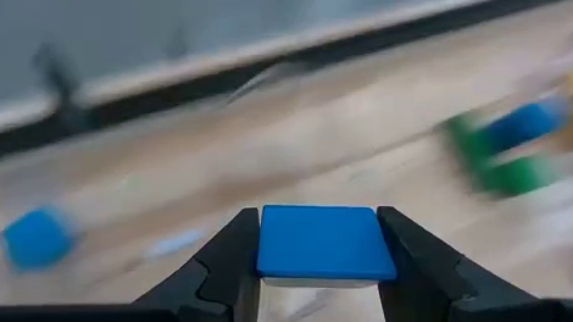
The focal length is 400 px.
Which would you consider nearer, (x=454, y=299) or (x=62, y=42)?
(x=454, y=299)

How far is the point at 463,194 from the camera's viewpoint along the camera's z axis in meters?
0.35

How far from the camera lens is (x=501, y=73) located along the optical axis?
40.2cm

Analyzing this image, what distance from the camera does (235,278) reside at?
0.07 meters

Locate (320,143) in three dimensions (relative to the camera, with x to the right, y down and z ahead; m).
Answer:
(0.029, -0.015, 0.346)

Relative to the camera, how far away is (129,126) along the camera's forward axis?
0.32m

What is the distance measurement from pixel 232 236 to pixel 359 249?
0.092 feet

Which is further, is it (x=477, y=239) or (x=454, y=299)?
(x=477, y=239)

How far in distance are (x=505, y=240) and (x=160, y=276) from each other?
29.3 cm

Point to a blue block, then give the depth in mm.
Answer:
(326,243), 87 mm

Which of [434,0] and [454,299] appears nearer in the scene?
[454,299]

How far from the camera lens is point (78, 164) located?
307 mm

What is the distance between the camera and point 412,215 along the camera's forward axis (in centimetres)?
34.1

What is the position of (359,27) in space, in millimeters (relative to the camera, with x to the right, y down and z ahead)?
(68, -125, 372)

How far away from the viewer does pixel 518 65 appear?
0.41 meters

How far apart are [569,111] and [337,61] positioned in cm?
24.7

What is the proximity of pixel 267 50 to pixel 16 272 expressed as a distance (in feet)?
0.85

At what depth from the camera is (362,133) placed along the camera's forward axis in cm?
35.5
